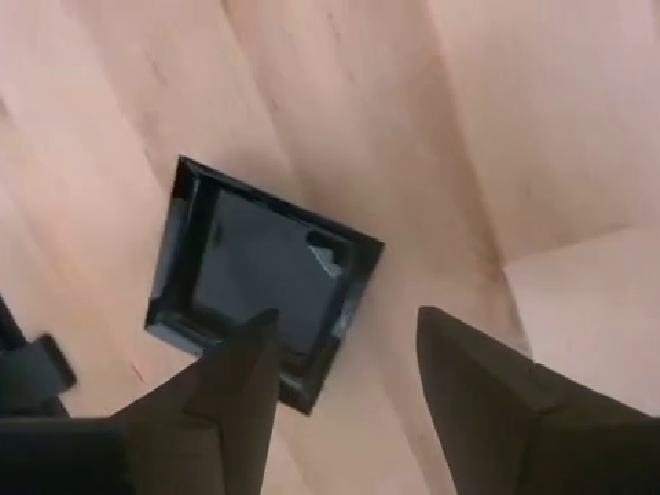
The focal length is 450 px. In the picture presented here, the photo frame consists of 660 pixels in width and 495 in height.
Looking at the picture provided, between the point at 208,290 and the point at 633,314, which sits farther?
the point at 208,290

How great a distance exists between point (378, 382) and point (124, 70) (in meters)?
0.134

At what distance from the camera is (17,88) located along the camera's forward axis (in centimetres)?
15.4

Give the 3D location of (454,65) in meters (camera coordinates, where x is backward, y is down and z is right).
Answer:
(-0.119, -0.048, 0.033)

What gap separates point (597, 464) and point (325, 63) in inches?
4.41

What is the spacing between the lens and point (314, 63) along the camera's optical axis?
12.7cm

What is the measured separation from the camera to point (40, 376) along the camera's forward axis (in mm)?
187

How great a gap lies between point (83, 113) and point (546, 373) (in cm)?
15.8

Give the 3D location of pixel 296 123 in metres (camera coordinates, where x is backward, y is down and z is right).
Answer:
(-0.133, -0.037, -0.010)

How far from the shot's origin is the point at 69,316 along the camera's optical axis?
0.182m

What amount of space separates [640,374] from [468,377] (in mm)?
83

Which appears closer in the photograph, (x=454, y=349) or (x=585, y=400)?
(x=585, y=400)

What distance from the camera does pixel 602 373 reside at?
0.437ft

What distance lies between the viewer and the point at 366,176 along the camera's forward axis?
133 millimetres

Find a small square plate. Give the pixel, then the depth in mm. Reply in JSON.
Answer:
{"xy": [259, 281], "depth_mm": 144}

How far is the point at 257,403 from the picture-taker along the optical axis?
0.257 ft

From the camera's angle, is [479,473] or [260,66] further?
[260,66]

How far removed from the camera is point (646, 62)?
0.109 m
